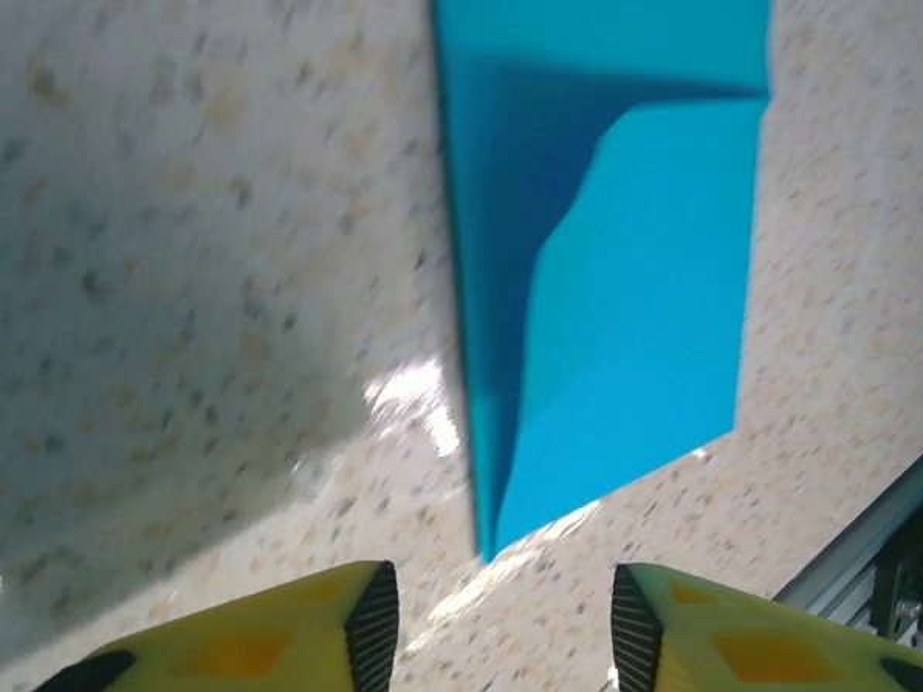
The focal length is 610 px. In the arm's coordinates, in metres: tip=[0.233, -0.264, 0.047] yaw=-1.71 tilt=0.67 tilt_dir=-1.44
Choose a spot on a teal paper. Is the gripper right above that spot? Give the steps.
Teal paper: at (604, 119)
Spot straight below the gripper: (394, 498)
Gap right in the picture ≈ 0.052 m
Gap up in the picture ≈ 0.073 m
Picture right, in the arm's axes = (cos(yaw), sin(yaw)) = (cos(-1.71), sin(-1.71)) = (-0.139, -0.990)
Picture up, in the arm's axes = (-sin(yaw), cos(yaw)) = (0.990, -0.139)
Move = gap right × picture right + gap up × picture up = 0.052 × (-0.139, -0.990) + 0.073 × (0.990, -0.139) = (0.065, -0.062) m
New position = tip + move = (0.233, -0.264) + (0.065, -0.062) = (0.298, -0.326) m
Length of the move = √(0.065² + (-0.062)²) = 0.090 m
Lined up (within 0.02 m)? 0.090 ≥ 0.02, so no
